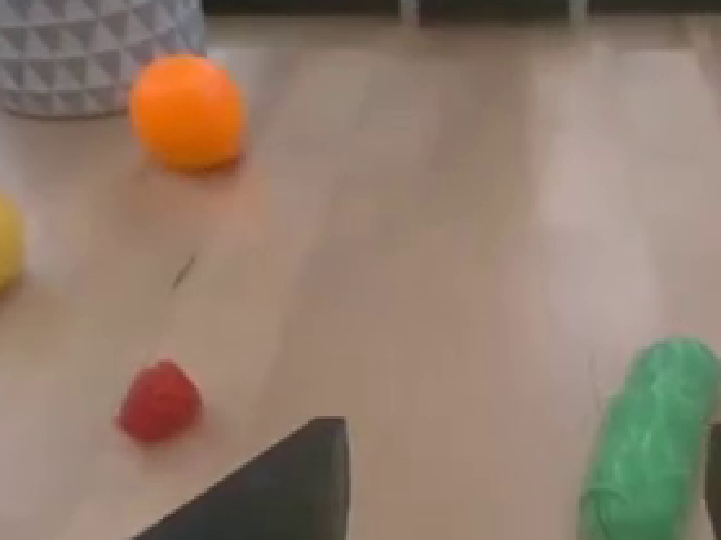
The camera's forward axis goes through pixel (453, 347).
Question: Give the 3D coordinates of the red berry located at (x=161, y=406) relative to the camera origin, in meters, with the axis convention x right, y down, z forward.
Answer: [-0.093, 0.023, 0.271]

